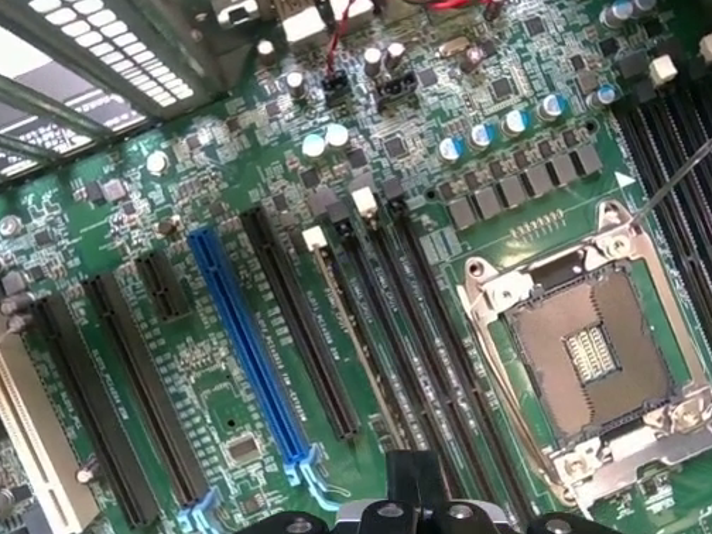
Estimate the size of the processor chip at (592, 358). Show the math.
Physical size ~ 5.8 cm
Opposite edges: (562, 286), (621, 426)
Apparent size = sqrt((621 - 562)**2 + (426 - 286)**2) = 152 px
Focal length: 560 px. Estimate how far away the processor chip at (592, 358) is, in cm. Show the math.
Depth = focal length * physical size / apparent size = 560 * 5.8 / 152 = 21.4 cm
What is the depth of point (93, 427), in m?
0.20
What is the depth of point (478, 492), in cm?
21.0
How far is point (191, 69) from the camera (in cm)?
17.5
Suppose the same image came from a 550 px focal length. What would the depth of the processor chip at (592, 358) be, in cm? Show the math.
Depth = focal length * physical size / apparent size = 550 * 5.8 / 152 = 21.0 cm
